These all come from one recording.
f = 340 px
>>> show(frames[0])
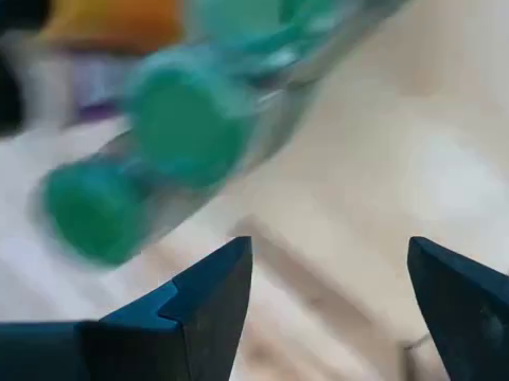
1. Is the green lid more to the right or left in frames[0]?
left
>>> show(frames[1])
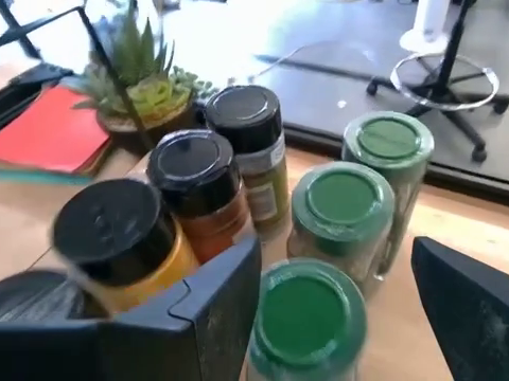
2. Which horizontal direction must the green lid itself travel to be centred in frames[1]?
left
